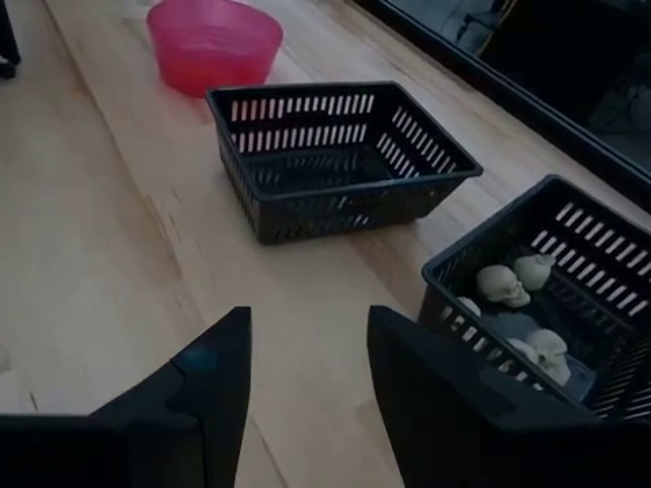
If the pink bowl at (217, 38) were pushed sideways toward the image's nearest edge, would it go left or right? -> left
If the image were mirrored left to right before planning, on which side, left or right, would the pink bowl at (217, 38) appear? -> right
